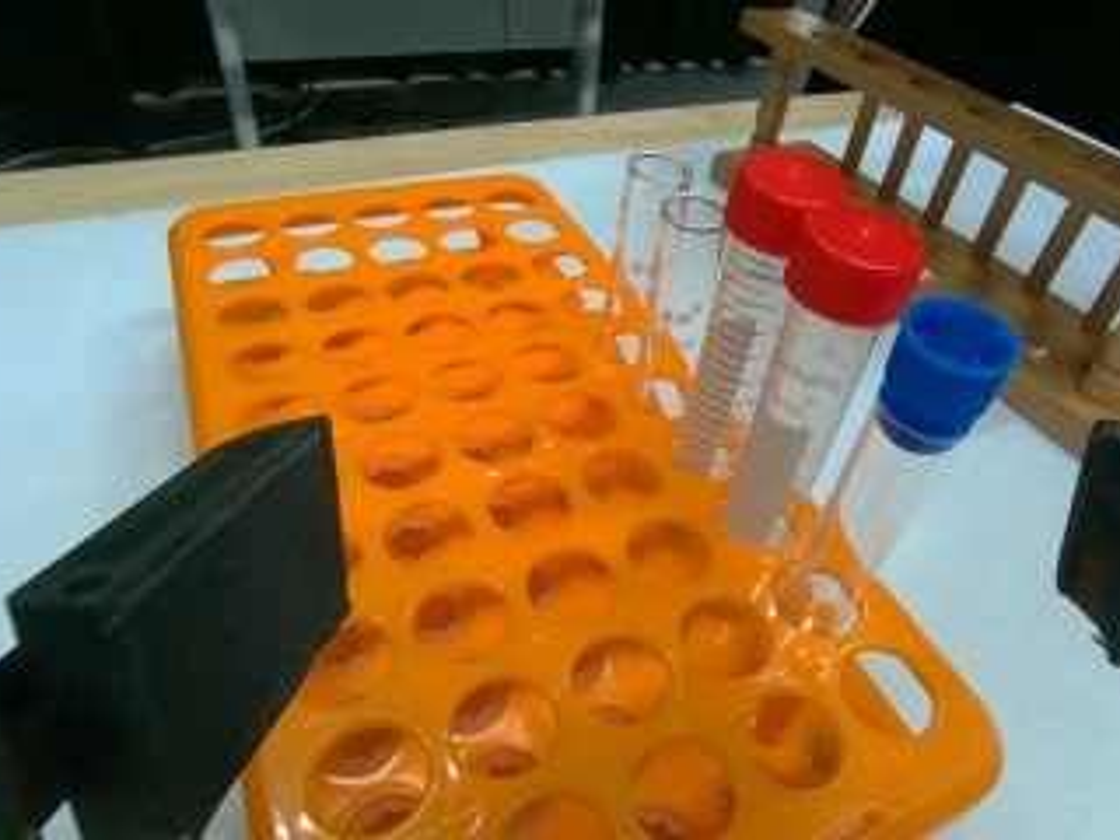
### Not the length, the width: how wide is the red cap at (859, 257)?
~20 mm

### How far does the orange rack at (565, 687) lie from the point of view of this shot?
~135 mm

